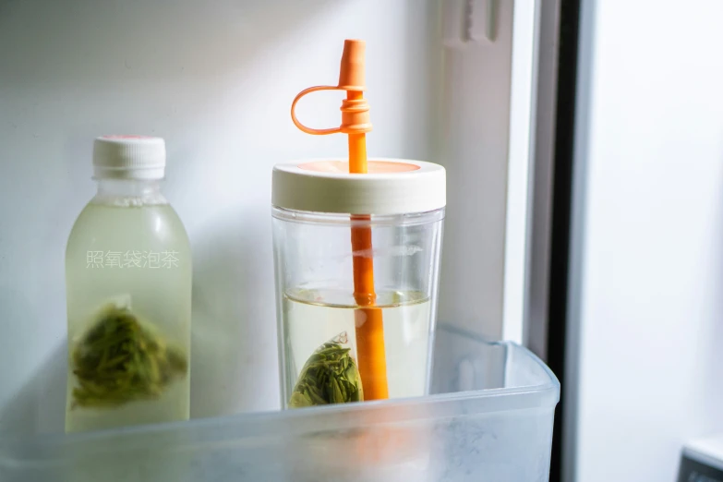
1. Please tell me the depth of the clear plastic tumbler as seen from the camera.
In this image, the depth of the clear plastic tumbler is roughly 55.5 cm.
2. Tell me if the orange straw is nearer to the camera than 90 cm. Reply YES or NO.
YES
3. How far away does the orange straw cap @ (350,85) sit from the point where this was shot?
The distance from the camera to the orange straw cap @ (350,85) is 55.1 cm.
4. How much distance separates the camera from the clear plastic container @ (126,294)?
The clear plastic container @ (126,294) appears at a camera distance of 54.8 cm.
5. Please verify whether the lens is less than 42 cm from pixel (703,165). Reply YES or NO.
NO
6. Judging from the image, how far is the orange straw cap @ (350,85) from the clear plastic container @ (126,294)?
The direct distance between the orange straw cap @ (350,85) and the clear plastic container @ (126,294) works out to 16.3 cm.
